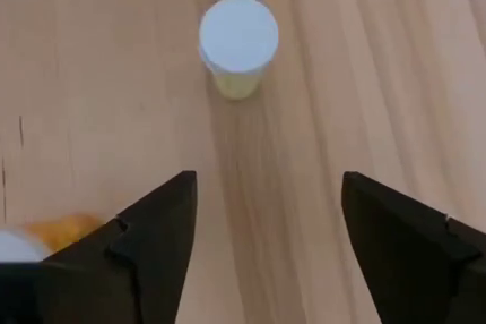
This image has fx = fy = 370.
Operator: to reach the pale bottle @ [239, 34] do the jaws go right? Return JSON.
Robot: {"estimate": false}
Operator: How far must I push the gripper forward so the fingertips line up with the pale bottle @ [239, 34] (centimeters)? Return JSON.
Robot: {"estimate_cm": 3.0}
